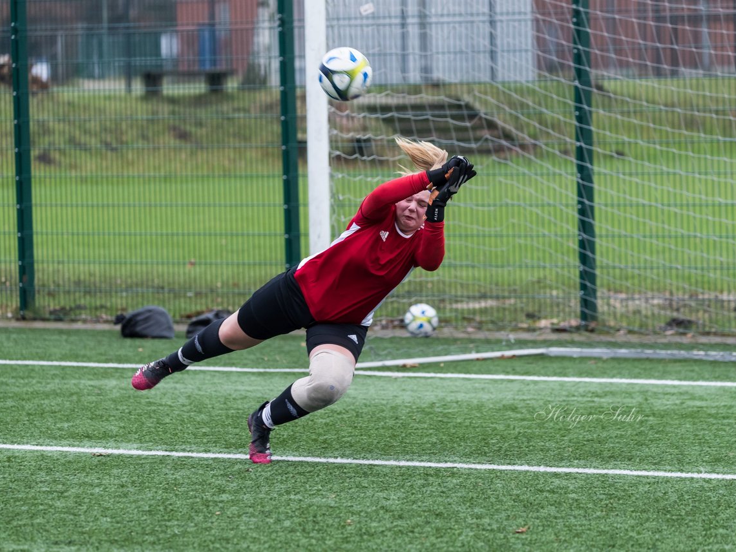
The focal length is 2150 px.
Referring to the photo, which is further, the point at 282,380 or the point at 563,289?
the point at 563,289

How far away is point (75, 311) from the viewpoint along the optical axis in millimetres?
19814

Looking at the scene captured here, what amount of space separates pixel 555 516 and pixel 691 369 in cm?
650

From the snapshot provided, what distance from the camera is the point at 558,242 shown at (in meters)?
18.0

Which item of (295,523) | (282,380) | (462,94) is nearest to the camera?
(295,523)

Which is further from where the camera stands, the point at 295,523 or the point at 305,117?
the point at 305,117

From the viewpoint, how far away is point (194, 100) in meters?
18.8

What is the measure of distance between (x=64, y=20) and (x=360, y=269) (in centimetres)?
994

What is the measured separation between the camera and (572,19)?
57.1ft

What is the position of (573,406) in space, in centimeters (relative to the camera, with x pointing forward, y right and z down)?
(1279, 122, 77)

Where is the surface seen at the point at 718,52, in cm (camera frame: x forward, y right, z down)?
(1681, 274, -175)

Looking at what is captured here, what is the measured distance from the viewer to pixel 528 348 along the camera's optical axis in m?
16.7

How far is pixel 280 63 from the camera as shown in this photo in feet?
59.6

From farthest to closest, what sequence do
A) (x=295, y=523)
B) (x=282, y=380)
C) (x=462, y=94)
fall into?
(x=462, y=94) → (x=282, y=380) → (x=295, y=523)

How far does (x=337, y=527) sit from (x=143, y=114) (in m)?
11.0

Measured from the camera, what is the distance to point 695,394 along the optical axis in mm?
13417

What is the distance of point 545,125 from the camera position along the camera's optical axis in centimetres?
1763

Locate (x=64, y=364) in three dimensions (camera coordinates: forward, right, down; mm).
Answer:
(15639, -2204, 640)

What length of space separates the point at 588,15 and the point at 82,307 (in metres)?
5.60

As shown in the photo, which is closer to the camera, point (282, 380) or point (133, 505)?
point (133, 505)

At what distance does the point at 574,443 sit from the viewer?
36.5 feet

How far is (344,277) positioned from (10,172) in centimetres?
1001

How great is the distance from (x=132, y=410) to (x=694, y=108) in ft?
21.0
